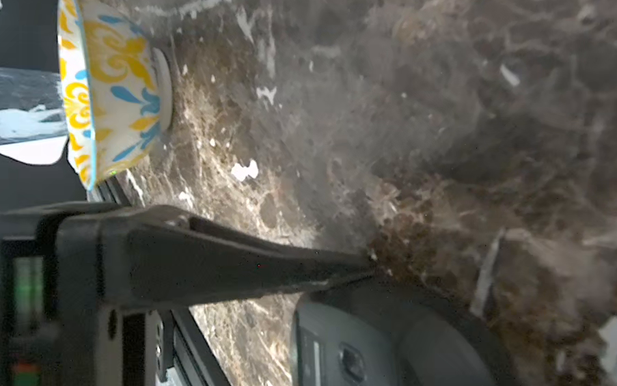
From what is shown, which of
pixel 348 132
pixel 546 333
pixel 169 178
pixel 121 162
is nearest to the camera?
pixel 546 333

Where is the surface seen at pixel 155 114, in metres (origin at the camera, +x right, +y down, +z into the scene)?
(-0.096, -0.047, 0.301)

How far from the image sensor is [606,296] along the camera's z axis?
9.2 centimetres

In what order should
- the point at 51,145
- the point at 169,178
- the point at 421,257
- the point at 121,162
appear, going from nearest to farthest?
the point at 421,257 → the point at 121,162 → the point at 169,178 → the point at 51,145

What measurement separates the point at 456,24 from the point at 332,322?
85 millimetres

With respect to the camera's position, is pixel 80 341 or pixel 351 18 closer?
pixel 80 341

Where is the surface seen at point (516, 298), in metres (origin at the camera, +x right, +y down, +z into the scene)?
(0.052, 0.024, 0.111)

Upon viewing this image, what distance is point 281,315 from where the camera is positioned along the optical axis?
222 millimetres

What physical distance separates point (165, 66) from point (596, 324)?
0.945 ft

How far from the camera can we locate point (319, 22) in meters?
0.17

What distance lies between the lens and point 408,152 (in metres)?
0.14

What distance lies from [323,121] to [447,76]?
0.198 ft

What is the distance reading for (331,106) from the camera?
166 mm

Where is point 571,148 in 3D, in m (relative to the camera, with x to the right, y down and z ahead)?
(0.057, -0.009, 0.094)

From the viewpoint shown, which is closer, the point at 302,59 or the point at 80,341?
the point at 80,341

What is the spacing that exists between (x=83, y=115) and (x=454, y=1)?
0.32 meters

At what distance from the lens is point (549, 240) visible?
0.332 ft

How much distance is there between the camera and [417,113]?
13.0cm

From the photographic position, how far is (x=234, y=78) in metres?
0.23

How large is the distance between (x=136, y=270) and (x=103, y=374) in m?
0.03

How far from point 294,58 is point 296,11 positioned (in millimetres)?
17

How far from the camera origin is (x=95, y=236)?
4.49 inches

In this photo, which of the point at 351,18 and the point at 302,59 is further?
the point at 302,59
